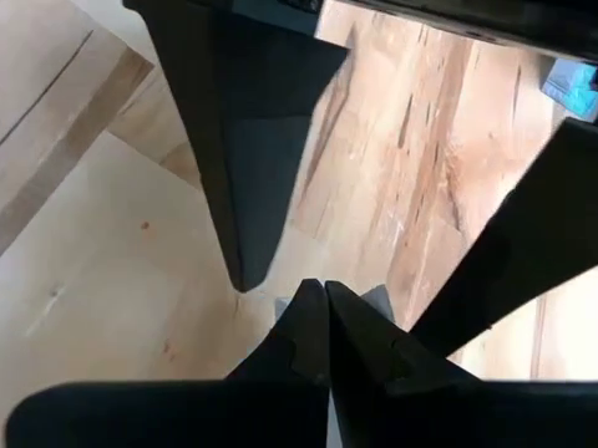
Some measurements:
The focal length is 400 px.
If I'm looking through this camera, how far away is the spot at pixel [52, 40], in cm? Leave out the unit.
12.1
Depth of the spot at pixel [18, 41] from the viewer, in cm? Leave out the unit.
11.6
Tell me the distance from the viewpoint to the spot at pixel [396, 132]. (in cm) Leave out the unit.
19.7
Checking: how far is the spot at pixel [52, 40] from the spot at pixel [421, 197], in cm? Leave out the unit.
15.8
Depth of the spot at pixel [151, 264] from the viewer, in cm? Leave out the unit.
12.0
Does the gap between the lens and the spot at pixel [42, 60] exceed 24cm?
No
